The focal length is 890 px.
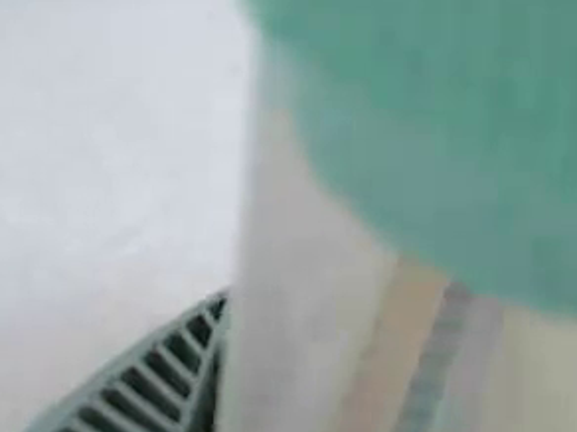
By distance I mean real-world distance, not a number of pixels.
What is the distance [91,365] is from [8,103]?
125mm

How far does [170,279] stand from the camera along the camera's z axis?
284mm

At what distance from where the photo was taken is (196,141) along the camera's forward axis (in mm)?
324

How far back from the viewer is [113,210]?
0.304m

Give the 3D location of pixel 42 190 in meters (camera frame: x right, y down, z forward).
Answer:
(-0.085, -0.009, 0.311)

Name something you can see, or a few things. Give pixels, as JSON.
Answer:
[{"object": "green-rimmed pouch", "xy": [566, 103]}]

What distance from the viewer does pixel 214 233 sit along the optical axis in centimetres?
29.6

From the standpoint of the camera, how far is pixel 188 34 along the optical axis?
364mm

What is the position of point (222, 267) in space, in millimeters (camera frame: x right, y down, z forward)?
(-21, 16, 286)

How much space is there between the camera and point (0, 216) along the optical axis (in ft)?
0.999

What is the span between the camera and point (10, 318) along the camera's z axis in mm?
277

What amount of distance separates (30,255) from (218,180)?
66 millimetres

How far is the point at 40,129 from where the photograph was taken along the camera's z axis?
1.085ft
